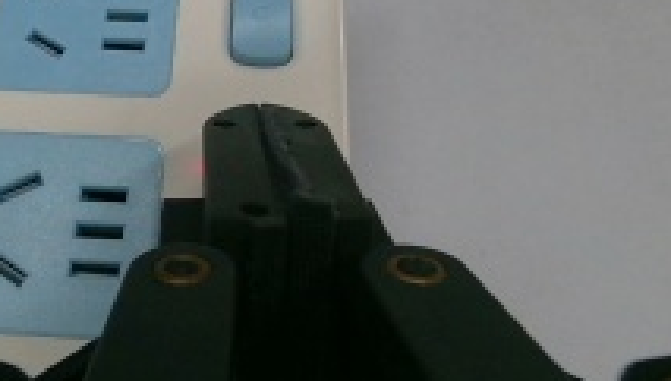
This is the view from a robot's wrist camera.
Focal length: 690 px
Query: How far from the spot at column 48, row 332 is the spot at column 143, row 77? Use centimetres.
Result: 4.6
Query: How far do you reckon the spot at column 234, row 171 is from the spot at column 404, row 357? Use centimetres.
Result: 3.2
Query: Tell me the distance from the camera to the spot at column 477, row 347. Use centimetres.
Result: 6.6
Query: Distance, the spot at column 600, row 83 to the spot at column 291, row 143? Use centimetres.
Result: 9.8
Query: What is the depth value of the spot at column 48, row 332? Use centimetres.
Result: 9.8
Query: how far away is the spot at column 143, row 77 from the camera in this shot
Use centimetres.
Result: 11.6
